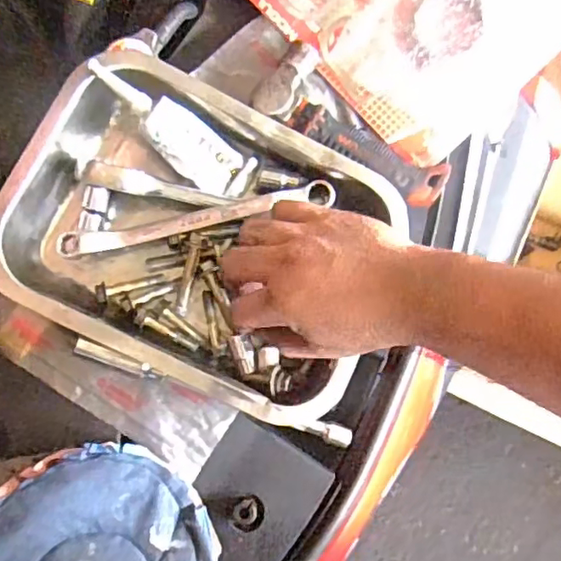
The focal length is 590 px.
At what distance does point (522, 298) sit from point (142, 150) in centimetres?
29.8

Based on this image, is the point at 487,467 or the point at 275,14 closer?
the point at 275,14

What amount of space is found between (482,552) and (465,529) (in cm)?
5.3

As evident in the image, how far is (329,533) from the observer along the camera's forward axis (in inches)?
16.35

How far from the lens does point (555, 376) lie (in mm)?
294

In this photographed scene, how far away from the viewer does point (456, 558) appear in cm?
120.9

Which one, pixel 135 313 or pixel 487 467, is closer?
pixel 135 313

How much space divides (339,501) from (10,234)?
0.292 m

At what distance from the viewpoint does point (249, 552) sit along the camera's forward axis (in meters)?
0.411

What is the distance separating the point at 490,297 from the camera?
1.011ft

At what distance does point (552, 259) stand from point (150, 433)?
1220 mm

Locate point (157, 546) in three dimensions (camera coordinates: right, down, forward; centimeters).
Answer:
(-8.1, 17.6, 39.2)

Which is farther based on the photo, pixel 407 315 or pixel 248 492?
pixel 248 492

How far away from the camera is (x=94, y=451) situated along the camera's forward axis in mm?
386

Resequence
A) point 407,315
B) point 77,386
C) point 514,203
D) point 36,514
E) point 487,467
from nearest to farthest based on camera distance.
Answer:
point 407,315
point 36,514
point 77,386
point 514,203
point 487,467

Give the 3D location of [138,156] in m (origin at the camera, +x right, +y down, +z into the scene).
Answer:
(-0.110, -0.095, 0.456)

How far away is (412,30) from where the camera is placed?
43.9 centimetres

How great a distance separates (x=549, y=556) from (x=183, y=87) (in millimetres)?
1224

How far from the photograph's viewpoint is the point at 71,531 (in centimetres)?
38.4

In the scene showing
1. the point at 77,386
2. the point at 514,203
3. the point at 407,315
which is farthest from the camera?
the point at 514,203

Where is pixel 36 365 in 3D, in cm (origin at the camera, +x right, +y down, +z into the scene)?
(-17.1, 5.9, 41.5)

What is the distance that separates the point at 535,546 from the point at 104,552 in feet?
3.605

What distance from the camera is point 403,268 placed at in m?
0.329
